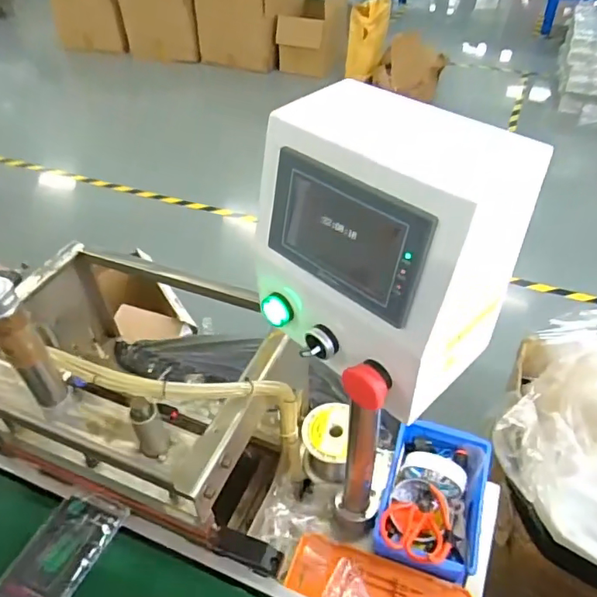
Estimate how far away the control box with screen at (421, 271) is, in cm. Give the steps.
Opposite edges: (489, 124), (392, 415)
Real span ≈ 25.3 cm
Span in the image = √((489 - 392)² + (415 - 124)²) = 307 px
Focal length ≈ 520 px
Depth = focal length × real span / span in the image = 520 × 25.3 / 307 = 42.9 cm
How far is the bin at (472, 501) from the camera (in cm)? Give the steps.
Opposite edges: (457, 429), (422, 571)
Real span ≈ 21.0 cm
Span in the image = √((457 - 422)² + (571 - 429)²) = 146 px
Depth = focal length × real span / span in the image = 520 × 21.0 / 146 = 74.8 cm
